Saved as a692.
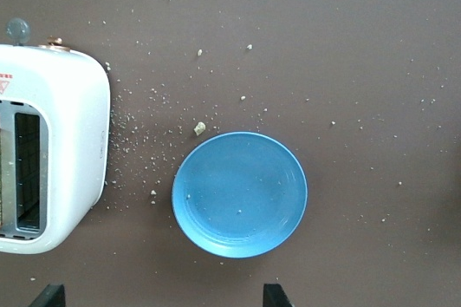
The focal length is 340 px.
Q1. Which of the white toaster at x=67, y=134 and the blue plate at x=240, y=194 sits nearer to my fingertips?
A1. white toaster

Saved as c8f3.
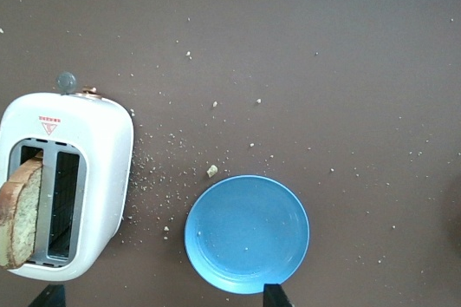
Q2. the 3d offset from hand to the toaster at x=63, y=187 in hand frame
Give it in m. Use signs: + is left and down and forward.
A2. [0.141, -0.011, 0.250]

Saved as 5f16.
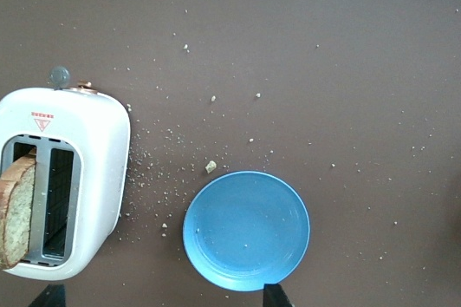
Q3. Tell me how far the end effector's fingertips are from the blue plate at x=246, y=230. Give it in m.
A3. 0.393

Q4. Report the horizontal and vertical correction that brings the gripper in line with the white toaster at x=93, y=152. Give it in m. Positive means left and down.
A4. [0.092, -0.057]

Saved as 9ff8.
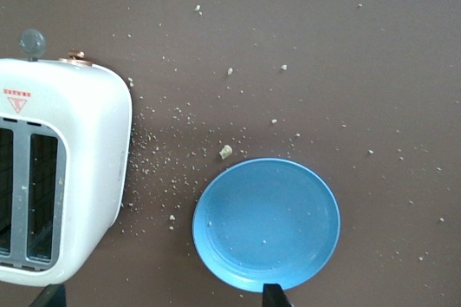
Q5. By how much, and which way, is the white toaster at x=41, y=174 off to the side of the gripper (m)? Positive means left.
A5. 0.137

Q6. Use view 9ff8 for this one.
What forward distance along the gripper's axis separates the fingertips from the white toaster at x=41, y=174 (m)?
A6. 0.178

